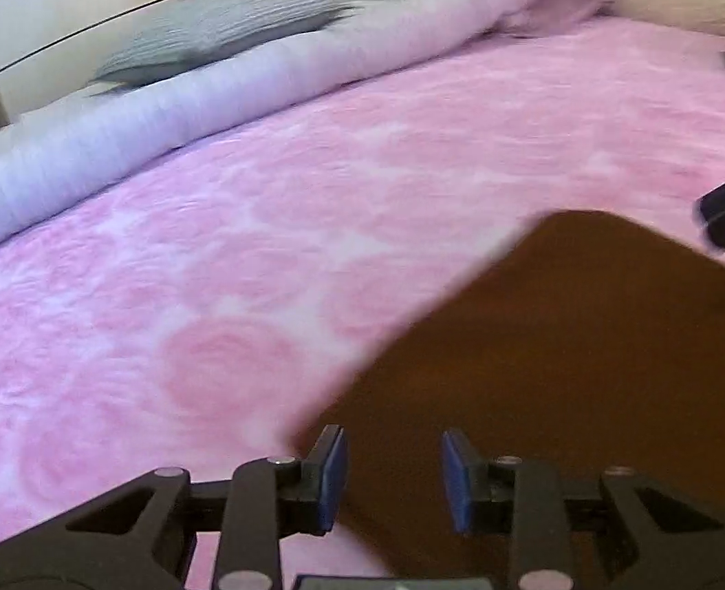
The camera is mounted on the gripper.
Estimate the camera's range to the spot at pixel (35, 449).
30.0 cm
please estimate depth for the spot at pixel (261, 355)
33.9 cm
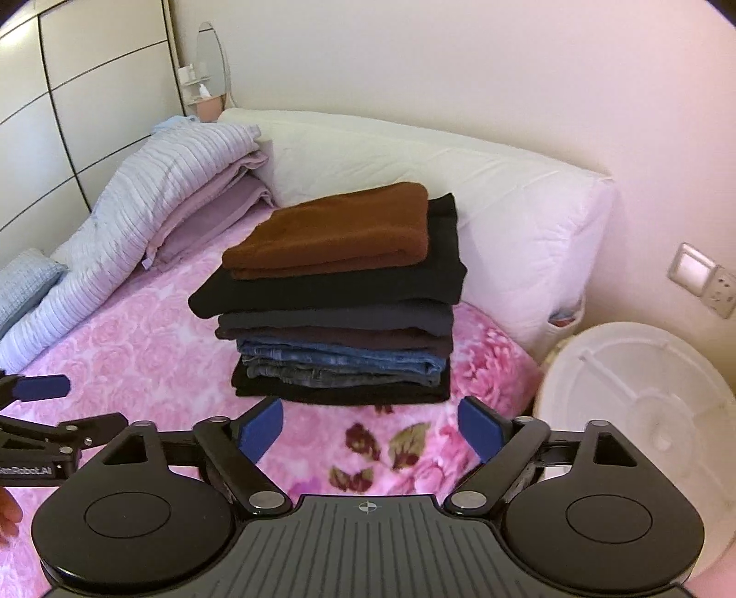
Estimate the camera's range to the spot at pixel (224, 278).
41.3 cm
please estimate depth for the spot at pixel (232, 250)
39.3 cm
